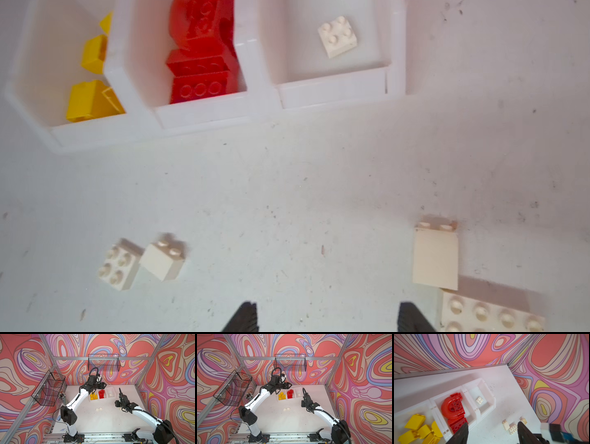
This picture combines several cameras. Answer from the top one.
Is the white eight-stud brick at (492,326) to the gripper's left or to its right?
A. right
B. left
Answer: A. right
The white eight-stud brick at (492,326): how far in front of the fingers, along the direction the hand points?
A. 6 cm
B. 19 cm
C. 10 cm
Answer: A. 6 cm
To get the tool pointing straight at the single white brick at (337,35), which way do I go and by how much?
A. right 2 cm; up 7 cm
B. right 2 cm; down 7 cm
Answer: A. right 2 cm; up 7 cm
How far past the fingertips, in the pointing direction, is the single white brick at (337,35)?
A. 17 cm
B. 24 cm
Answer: B. 24 cm
